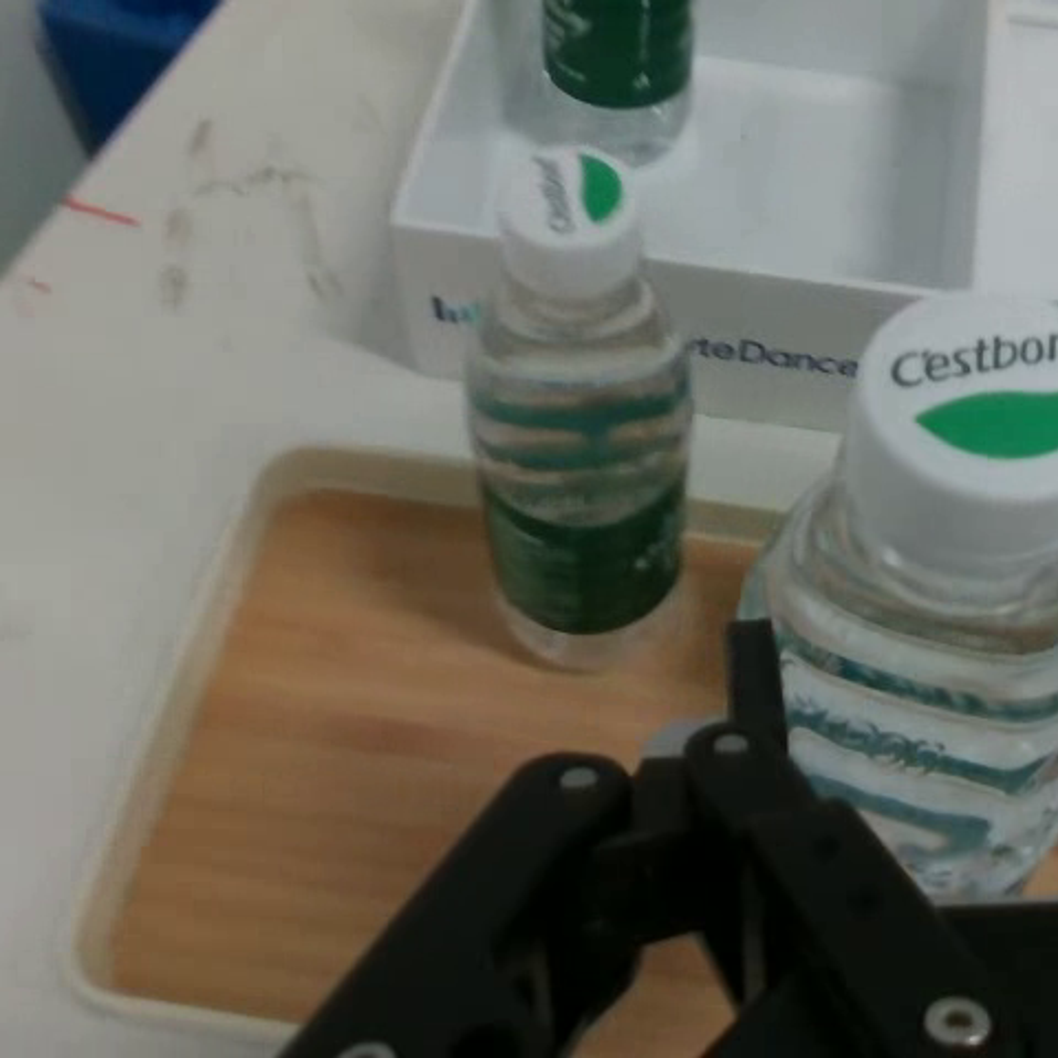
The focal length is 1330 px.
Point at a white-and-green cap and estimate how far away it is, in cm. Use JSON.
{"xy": [569, 232], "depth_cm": 29.6}
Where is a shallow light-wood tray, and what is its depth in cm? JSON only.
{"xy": [355, 704], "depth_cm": 41.3}
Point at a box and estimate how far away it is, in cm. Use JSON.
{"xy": [878, 155], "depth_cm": 55.0}
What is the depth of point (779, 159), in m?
0.547
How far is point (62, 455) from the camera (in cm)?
46.0
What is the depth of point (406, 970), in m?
0.110
